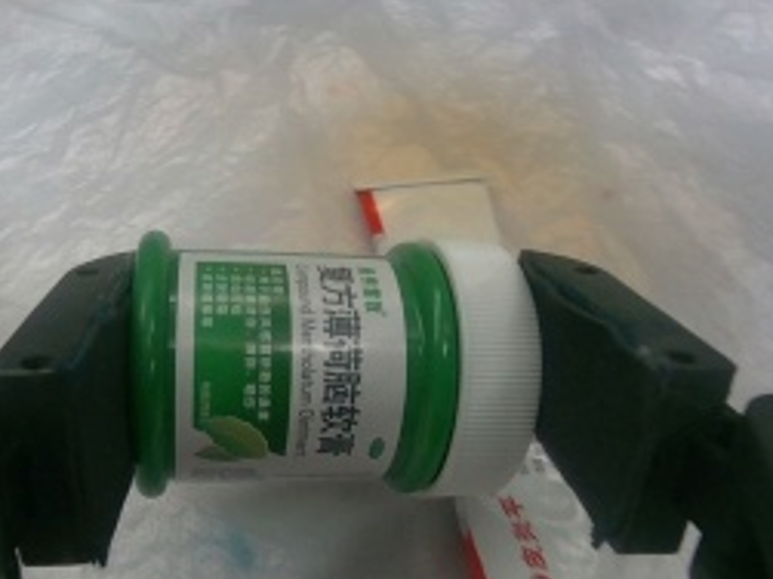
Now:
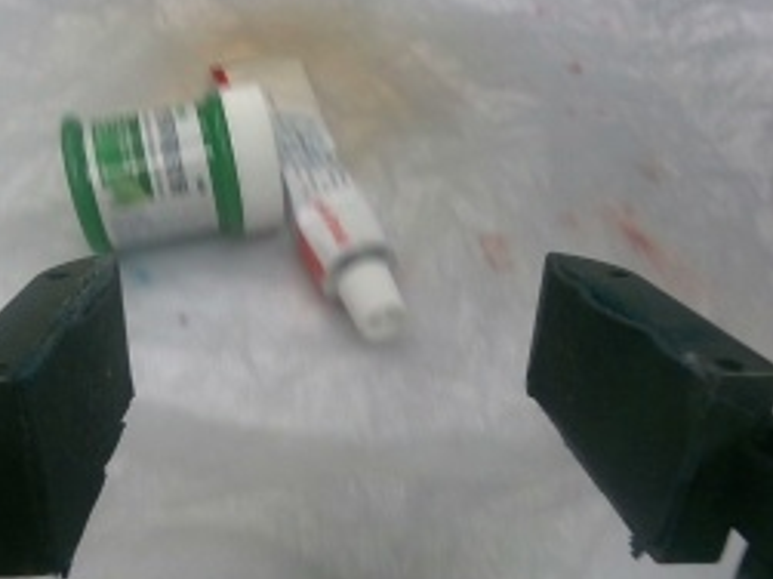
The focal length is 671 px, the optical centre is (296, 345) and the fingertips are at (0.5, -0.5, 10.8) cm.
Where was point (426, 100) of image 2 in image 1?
[675, 274]
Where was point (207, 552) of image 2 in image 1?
out of view
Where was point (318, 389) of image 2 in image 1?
out of view
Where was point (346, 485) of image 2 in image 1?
out of view
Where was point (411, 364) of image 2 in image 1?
out of view
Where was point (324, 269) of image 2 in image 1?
out of view
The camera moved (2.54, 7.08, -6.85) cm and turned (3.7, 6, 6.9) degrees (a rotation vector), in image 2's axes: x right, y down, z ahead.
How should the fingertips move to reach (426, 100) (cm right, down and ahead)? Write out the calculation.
Same point in image 1: (675, 274)
Lens distortion: small
Without the rotation = (675, 274) rotated by (-3.7, -6, -6.9) degrees = (577, 282)
Parallax in y = 282 - 100 = 182 px
Pixels from centre = 282 - 345 = -63 px
Depth = (focal length · move down - pixels from centre · move ahead) / parallax = (671 · 7.08 - (-63) · (-6.85)) / 182 = (4750.68 - 431.55) / 182 = 4319.13 / 182 = 23.7 cm
Right of the camera = (x - centre x) · depth / focal length = (426 - 296) · 23.7 / 671 = 4.6 cm
Down from the camera = (y - centre y) · depth / focal length = (100 - 345) · 23.7 / 671 = -8.7 cm
From the fingertips = (right, down, depth) - fingertips = (4.6, -8.7, 23.7) - (0.5, -0.5, 10.8) = (4.1, -8.2, 12.9) cm
If I closed now, would that point be between the fingertips? no
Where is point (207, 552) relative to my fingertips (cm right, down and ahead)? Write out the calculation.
Same point in image 1: out of view, so can't triangulate
Depth ≈ 15.0 cm
Right of the camera = (x - centre x) · depth / focal length = (207 - 296) · 15.0 / 671 = -2.0 cm
Down from the camera = (y - centre y) · depth / focal length = (552 - 345) · 15.0 / 671 = 4.6 cm
From the fingertips = (right, down, depth) - fingertips = (-2.0, 4.6, 15.0) - (0.5, -0.5, 10.8) = (-2.5, 5.1, 4.2) cm
If I closed now, would that point be between the fingertips? no
